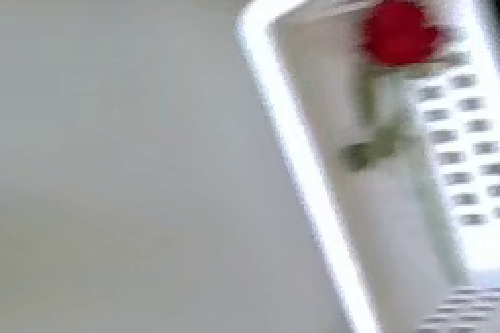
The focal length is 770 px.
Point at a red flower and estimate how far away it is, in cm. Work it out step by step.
Pixel: (391, 30)
Opposite edges: (361, 32), (444, 32)
Size in pixels = 444 − 361 = 83 px
True size ≈ 8.8 cm
Distance = focal length × true size / size in pixels = 770 × 8.8 / 83 = 81.6 cm
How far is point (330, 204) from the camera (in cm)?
67.1
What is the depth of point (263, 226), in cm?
65.8
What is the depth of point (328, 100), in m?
0.740
